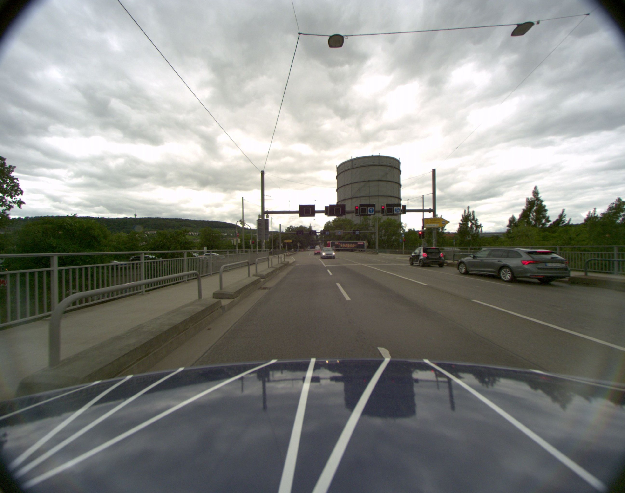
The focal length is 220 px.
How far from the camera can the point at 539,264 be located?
8.27 meters

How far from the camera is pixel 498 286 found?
28.9 feet

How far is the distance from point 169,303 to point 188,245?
21430 millimetres

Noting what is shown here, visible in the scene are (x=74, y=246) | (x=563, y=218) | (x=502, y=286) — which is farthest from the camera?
(x=563, y=218)

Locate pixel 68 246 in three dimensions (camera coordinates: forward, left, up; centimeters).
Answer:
(2272, 2541, 21)

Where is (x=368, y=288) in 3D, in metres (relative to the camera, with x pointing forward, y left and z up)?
(8.57, -2.14, -1.57)

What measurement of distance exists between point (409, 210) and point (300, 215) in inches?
483

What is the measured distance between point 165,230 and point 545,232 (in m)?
39.3

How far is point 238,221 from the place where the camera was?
32.6 metres

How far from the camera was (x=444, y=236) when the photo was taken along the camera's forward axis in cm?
2994

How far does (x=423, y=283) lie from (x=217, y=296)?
27.7 ft

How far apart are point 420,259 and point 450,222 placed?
10967 mm

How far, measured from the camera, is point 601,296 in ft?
24.1

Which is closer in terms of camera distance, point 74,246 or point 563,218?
point 74,246

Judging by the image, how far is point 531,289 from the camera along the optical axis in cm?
827

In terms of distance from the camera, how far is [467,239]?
3100cm

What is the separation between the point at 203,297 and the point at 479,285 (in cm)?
1061

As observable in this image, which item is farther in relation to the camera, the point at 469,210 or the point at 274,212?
the point at 469,210

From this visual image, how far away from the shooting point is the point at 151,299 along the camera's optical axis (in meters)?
6.74

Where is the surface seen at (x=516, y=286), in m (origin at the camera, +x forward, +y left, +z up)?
(9.03, -8.33, -1.55)

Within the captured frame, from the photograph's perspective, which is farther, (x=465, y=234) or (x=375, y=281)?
(x=465, y=234)

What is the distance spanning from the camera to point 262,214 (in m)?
24.7

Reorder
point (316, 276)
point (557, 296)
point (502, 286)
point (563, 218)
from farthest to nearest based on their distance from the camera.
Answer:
point (563, 218), point (316, 276), point (502, 286), point (557, 296)
